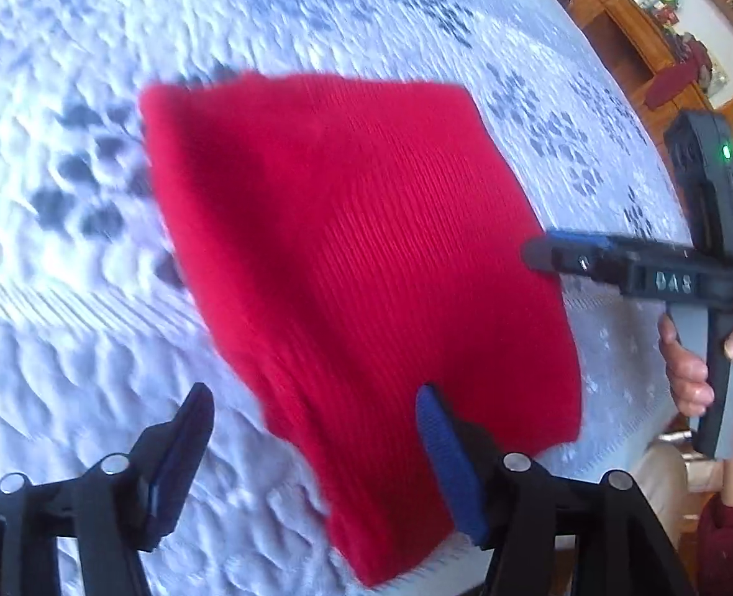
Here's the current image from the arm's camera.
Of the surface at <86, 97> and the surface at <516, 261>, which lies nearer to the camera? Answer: surface at <86, 97>
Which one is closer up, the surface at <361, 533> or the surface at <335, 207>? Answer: surface at <361, 533>
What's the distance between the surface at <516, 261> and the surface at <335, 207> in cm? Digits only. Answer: 12.2
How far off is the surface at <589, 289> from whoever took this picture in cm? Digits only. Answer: 31.1
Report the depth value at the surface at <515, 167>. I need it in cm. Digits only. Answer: 32.2
